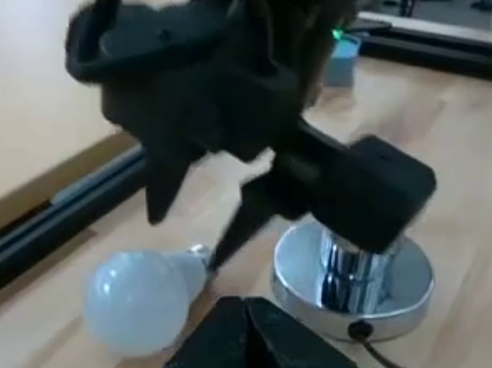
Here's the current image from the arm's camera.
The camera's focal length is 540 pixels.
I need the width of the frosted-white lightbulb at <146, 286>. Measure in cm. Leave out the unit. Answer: 5.7
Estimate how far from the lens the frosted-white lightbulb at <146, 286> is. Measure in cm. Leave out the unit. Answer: 28.0
